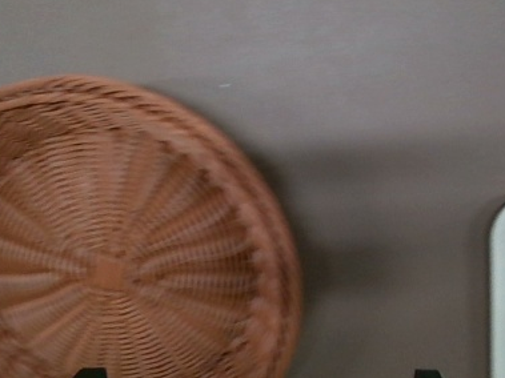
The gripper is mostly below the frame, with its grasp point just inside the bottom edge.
Say the depth of the basket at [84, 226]. Answer in cm.
39 cm
Tell me whether the basket sits left of the fingers.
Yes
